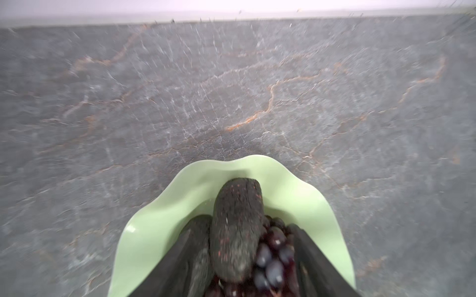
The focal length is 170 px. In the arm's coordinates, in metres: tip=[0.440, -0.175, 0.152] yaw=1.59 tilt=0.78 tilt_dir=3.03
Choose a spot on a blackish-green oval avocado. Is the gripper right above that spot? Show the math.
Blackish-green oval avocado: pixel (238, 212)
Where the gripper would land: (230, 228)
Error right in the image: about 0.007 m
Error up in the image: about 0.012 m
Image right, in the arm's axes = (cos(yaw), sin(yaw)) = (cos(1.59), sin(1.59)) = (-0.019, 1.000)
Image up, in the arm's axes = (-sin(yaw), cos(yaw)) = (-1.000, -0.019)
Move = error right * image right + error up * image up = 0.007 * (-0.019, 1.000) + 0.012 * (-1.000, -0.019) = (-0.012, 0.007) m
New position = tip + move = (0.440, -0.175) + (-0.012, 0.007) = (0.428, -0.168) m
Length of the move = sqrt((-0.012)^2 + 0.007^2) = 0.014 m
Lined up (within 0.02 m)? 0.014 < 0.02, so yes
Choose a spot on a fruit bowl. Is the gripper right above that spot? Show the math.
Fruit bowl: pixel (293, 201)
Where the gripper would land: (230, 228)
Error right in the image: about 0.077 m
Error up in the image: about 0.022 m
Image right, in the arm's axes = (cos(yaw), sin(yaw)) = (cos(1.59), sin(1.59)) = (-0.019, 1.000)
Image up, in the arm's axes = (-sin(yaw), cos(yaw)) = (-1.000, -0.019)
Move = error right * image right + error up * image up = 0.077 * (-0.019, 1.000) + 0.022 * (-1.000, -0.019) = (-0.023, 0.077) m
New position = tip + move = (0.440, -0.175) + (-0.023, 0.077) = (0.417, -0.098) m
Length of the move = sqrt((-0.023)^2 + 0.077^2) = 0.080 m
Lined up (within 0.02 m)? 0.080 >= 0.02, so no
